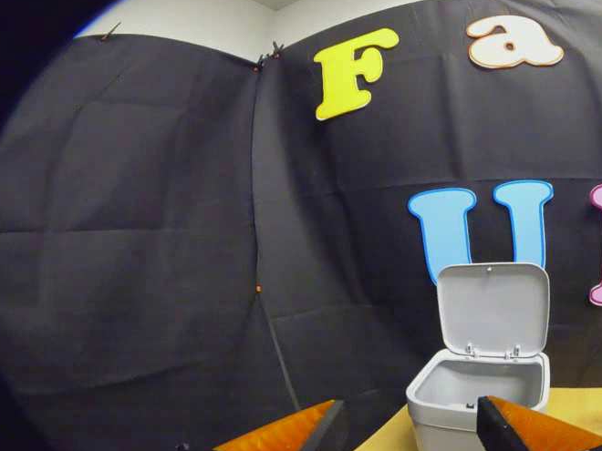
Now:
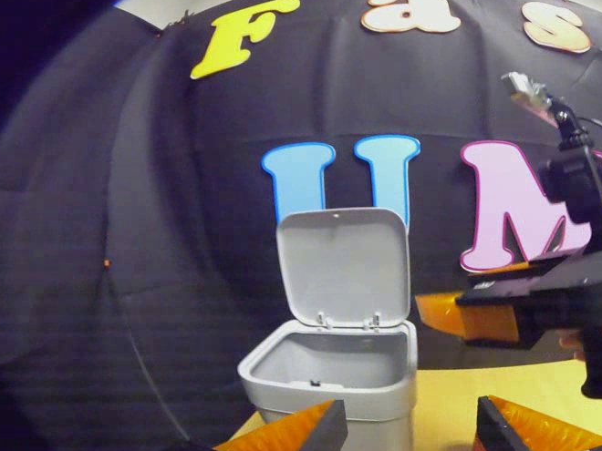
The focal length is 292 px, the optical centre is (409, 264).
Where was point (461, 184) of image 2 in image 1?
[591, 224]
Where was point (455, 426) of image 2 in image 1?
hidden
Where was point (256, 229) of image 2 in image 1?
[407, 265]
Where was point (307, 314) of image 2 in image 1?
[458, 345]
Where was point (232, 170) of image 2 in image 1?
[379, 212]
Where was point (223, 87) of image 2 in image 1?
[356, 130]
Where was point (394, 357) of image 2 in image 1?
[526, 381]
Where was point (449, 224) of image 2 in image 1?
[581, 261]
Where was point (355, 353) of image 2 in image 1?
[493, 377]
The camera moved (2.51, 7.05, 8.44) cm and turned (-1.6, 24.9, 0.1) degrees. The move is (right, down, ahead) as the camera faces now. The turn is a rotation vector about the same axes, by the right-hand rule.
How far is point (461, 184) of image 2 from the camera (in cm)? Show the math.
Match in image 1: (591, 224)
Lens distortion: too large to triangulate
Depth ≈ 55.8 cm
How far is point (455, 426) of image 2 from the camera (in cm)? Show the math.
Match in image 1: hidden, so can't triangulate
Depth ≈ 51.1 cm
